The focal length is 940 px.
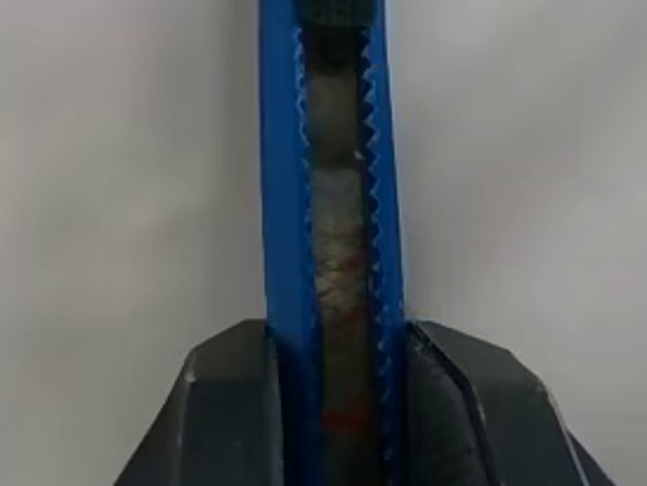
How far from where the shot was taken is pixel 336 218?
97 mm

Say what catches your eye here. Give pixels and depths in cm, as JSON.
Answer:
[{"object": "slim blue pen-shaped cutter", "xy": [331, 232], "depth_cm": 9.7}]

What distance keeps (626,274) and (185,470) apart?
62 mm

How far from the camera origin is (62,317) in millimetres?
104

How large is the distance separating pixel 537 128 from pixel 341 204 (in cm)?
3.1

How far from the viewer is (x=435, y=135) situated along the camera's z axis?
115mm

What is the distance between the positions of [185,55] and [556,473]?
0.069 meters

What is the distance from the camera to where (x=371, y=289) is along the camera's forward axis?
0.095 meters

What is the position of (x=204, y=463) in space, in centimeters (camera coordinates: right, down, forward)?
(-0.9, 1.6, 6.8)

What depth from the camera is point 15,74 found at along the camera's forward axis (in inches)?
4.52

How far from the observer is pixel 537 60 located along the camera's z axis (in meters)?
0.117

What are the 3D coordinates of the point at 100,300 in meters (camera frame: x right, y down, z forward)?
(-0.025, 0.007, 0.105)

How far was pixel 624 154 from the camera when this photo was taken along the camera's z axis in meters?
0.113

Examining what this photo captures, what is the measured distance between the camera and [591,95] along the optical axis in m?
0.116
